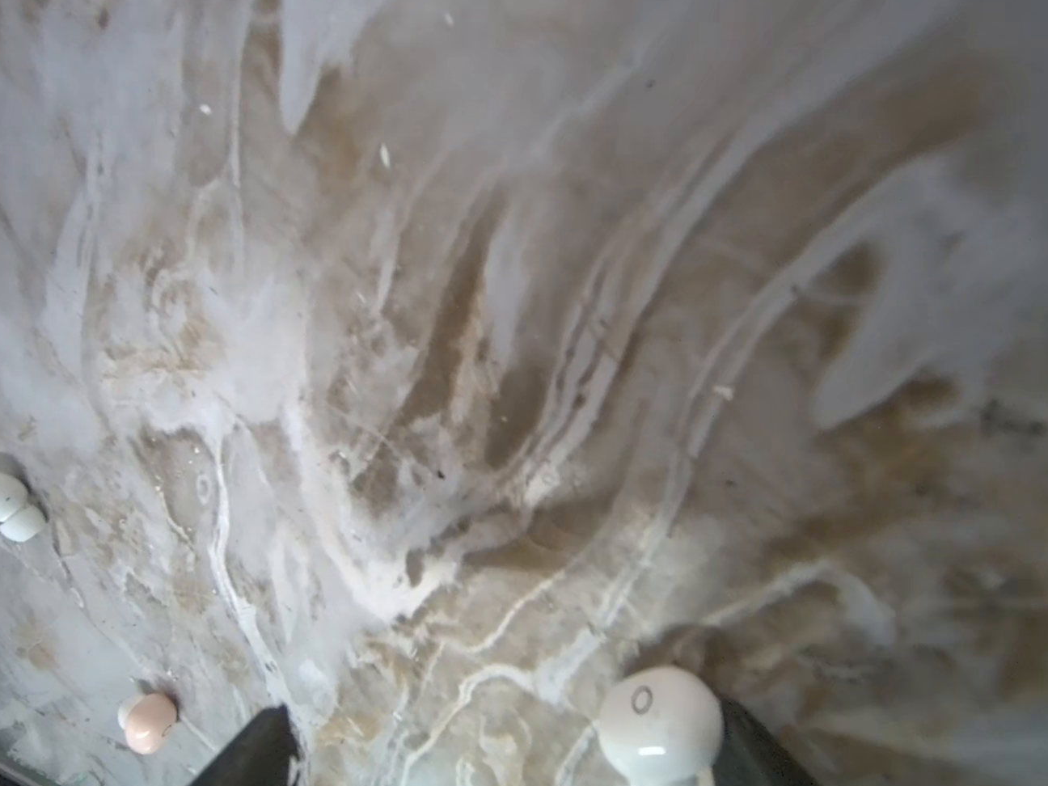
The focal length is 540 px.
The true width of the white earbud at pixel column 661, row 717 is 2 centimeters.
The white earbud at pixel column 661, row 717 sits 9 centimeters from the camera.
